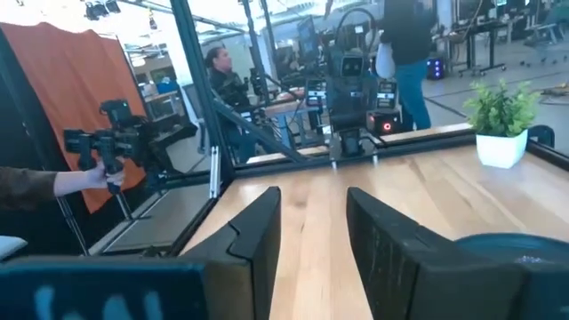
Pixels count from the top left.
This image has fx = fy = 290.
1. How far from the camera would you say the spot at x=136, y=36 is?
128.7 inches
2. Between the spot at x=480, y=42 and the spot at x=348, y=150, which is at greater depth?
the spot at x=480, y=42
3. What is the distance between the spot at x=485, y=218 and the spot at x=480, y=42, measured point to point?
203.3 inches
4. Which is more close to camera, the spot at x=108, y=228 or the spot at x=116, y=144?
the spot at x=116, y=144
